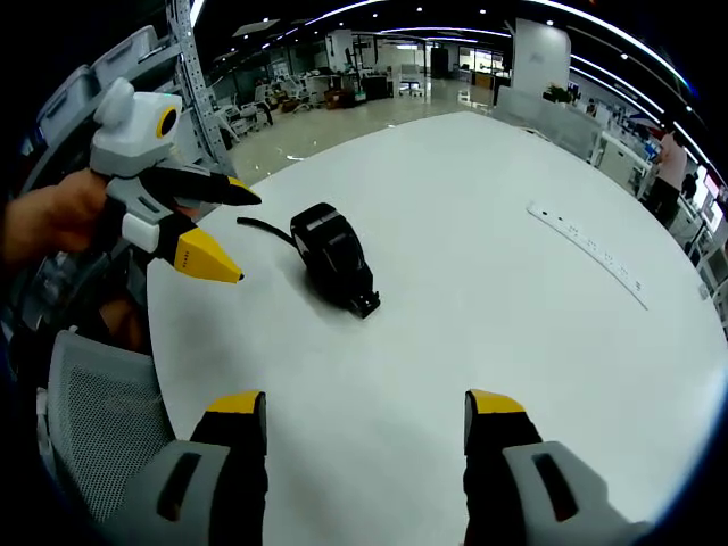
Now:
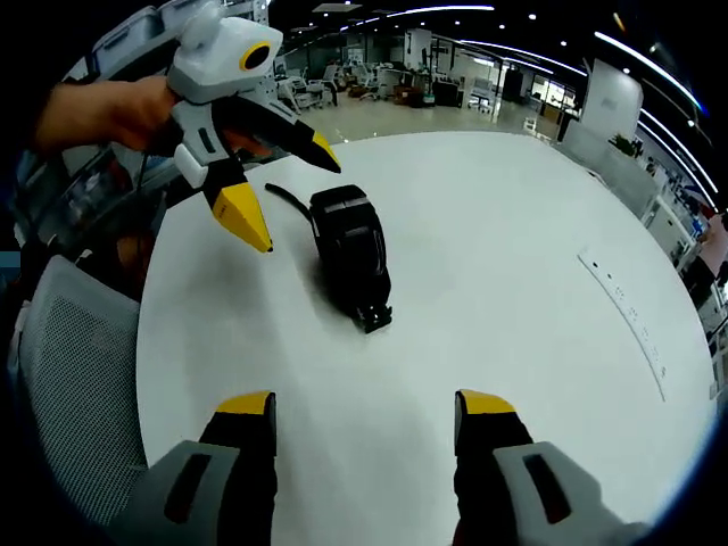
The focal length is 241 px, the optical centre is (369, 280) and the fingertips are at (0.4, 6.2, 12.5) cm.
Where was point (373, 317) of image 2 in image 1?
[365, 303]
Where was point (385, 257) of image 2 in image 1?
[362, 254]
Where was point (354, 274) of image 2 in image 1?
[341, 274]
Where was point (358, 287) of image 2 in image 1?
[346, 283]
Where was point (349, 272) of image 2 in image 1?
[338, 272]
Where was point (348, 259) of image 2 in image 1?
[335, 263]
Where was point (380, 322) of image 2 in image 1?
[372, 306]
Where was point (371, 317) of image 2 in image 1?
[364, 304]
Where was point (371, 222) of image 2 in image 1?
[346, 229]
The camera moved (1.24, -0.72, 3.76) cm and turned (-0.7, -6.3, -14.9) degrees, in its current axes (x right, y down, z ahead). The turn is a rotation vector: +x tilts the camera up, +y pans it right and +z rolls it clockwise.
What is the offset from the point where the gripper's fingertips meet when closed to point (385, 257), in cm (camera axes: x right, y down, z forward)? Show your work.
Same point in image 1: (362, 254)
Lens distortion: small
With the camera's turn undone = (362, 254) rotated by (0.7, 6.3, 14.9) degrees = (396, 253)
Parallax in x = 396 - 385 = 11 px
Pixels from centre = 396 - 369 = 27 px
Depth = (focal length * move right - pixels from centre * move ahead) / parallax = (241 * 1.24 - 27 * 3.76) / 11 = (298.84 - 101.52) / 11 = 197.32 / 11 = 17.9 cm
Right of the camera = (x - centre x) * depth / focal length = (385 - 369) * 17.9 / 241 = 1.2 cm
Down from the camera = (y - centre y) * depth / focal length = (257 - 280) * 17.9 / 241 = -1.7 cm
Offset = (right, down, depth) - fingertips = (1.2, -1.7, 17.9) - (0.4, 6.2, 12.5) = (0.8, -7.9, 5.4) cm
Would the fingertips close on that exact spot? no
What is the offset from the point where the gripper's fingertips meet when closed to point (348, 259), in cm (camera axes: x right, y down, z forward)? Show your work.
Same point in image 1: (335, 263)
Lens distortion: small
With the camera's turn undone = (335, 263) rotated by (0.7, 6.3, 14.9) degrees = (367, 256)
Parallax in x = 367 - 348 = 19 px
Pixels from centre = 367 - 369 = -2 px
Depth = (focal length * move right - pixels from centre * move ahead) / parallax = (241 * 1.24 - (-2) * 3.76) / 19 = (298.84 - (-7.52)) / 19 = 306.36 / 19 = 16.1 cm
Right of the camera = (x - centre x) * depth / focal length = (348 - 369) * 16.1 / 241 = -1.4 cm
Down from the camera = (y - centre y) * depth / focal length = (259 - 280) * 16.1 / 241 = -1.4 cm
Offset = (right, down, depth) - fingertips = (-1.4, -1.4, 16.1) - (0.4, 6.2, 12.5) = (-1.8, -7.6, 3.6) cm
Would the fingertips close on that exact spot? no
